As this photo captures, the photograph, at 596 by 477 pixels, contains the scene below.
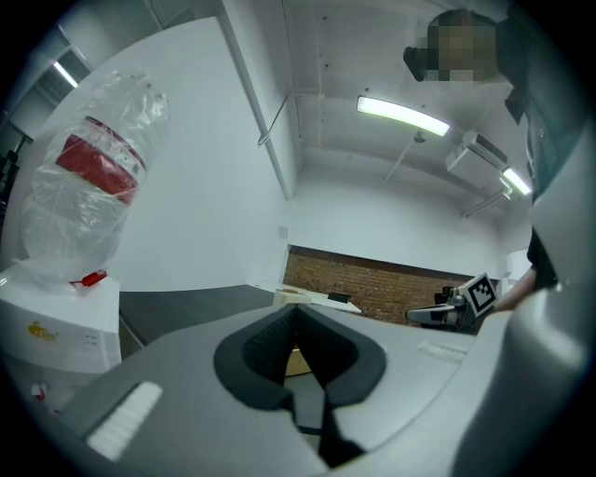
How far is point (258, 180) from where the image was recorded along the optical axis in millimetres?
1241

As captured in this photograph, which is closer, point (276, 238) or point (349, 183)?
point (276, 238)

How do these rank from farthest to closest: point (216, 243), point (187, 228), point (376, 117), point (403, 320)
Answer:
point (403, 320), point (376, 117), point (216, 243), point (187, 228)

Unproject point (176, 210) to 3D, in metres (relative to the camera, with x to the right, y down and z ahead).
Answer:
(-0.547, -0.135, 0.529)

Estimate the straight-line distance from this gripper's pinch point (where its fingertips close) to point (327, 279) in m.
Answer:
2.211

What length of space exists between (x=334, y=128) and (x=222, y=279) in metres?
2.550

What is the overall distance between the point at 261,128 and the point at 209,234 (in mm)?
1010

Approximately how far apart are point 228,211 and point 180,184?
1.366ft

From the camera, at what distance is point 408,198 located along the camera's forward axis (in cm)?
217.8

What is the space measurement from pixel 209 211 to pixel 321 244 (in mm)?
1739

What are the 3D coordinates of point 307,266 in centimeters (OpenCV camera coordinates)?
(21.0, 45.5, 226.8)

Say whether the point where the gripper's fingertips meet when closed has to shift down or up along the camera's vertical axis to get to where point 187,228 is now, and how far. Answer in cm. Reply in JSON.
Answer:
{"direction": "up", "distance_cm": 10.7}

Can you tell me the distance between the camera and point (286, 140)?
154.8cm

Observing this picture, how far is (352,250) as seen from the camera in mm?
2111

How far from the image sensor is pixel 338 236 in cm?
218.9

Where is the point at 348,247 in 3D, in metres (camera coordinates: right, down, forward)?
(0.848, 0.128, 2.128)

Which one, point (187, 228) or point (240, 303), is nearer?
point (187, 228)

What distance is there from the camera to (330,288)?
213.8 cm

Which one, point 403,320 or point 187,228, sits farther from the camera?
point 403,320

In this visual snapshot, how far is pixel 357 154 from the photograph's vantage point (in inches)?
80.98

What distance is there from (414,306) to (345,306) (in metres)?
1.709

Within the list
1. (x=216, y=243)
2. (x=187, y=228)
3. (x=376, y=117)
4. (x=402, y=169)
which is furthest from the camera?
(x=402, y=169)

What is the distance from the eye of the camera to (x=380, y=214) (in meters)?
2.179

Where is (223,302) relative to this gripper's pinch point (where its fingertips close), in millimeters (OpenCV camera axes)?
(-395, 291, 572)

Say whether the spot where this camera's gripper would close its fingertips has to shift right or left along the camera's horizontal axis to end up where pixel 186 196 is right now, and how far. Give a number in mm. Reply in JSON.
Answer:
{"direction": "left", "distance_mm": 534}

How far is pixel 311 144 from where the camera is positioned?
2177mm

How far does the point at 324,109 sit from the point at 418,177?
2081mm
